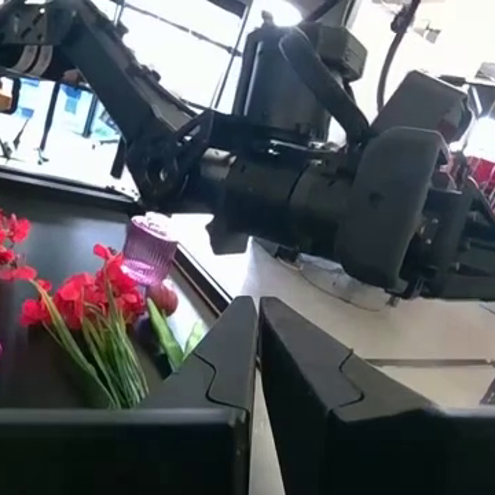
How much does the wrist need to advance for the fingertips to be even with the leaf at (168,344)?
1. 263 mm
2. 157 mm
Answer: 1.
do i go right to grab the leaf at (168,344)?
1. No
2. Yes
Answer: 1.
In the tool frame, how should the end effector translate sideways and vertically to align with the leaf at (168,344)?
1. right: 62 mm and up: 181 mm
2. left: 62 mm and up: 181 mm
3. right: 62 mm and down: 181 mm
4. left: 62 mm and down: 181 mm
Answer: 4.
